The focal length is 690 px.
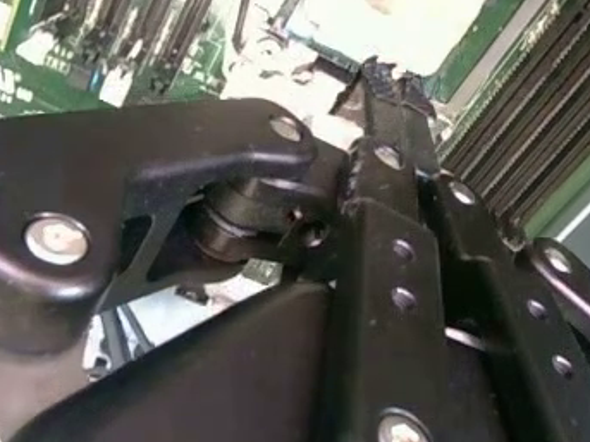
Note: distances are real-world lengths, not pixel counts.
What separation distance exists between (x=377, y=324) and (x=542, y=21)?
0.143 m

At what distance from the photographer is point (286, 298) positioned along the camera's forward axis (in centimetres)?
8.3

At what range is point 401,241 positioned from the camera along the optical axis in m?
0.094

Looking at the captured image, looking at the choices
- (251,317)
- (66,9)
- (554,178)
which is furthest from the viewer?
(554,178)

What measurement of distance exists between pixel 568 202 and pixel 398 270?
0.516ft

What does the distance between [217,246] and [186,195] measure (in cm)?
1.4

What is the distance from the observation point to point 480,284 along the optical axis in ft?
0.324

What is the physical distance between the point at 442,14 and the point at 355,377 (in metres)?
0.137

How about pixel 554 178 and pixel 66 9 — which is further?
pixel 554 178

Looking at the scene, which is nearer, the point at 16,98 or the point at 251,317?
the point at 251,317

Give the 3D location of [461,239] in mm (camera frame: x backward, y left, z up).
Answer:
(-110, -27, -3)

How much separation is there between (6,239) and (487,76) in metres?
0.162

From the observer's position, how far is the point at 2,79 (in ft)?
0.701

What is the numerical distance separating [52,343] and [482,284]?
5.8cm

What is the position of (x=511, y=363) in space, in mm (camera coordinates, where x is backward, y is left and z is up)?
(-85, -27, -18)

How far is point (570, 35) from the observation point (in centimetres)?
18.6

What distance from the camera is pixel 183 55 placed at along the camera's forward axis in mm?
201

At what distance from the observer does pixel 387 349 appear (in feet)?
0.241

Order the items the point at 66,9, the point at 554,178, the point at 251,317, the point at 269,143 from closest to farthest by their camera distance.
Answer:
the point at 251,317 < the point at 269,143 < the point at 66,9 < the point at 554,178

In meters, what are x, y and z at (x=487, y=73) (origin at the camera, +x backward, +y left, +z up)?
(-0.197, -0.057, 0.044)

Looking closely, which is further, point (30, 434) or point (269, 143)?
point (269, 143)

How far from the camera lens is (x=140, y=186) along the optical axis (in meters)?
0.088

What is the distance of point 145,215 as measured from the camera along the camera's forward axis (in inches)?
3.79
